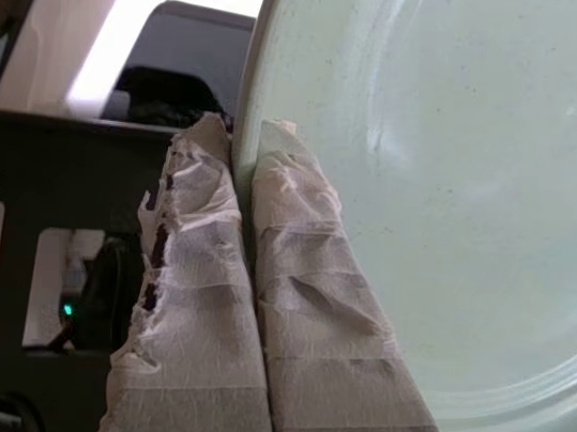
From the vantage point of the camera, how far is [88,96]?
1.711 ft

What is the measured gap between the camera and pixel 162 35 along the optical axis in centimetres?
54.1

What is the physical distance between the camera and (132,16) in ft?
1.704

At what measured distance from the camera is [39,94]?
50.9 centimetres

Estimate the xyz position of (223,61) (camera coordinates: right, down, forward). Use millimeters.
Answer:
(-56, -131, 580)

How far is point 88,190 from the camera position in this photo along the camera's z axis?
29.1 centimetres

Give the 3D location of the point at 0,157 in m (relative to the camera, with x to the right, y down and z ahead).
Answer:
(-0.116, -0.023, 0.267)

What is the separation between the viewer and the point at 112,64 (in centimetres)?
52.4

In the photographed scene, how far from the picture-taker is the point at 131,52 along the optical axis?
53.5cm

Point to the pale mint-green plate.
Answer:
[544, 112]

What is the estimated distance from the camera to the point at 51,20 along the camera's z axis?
501mm
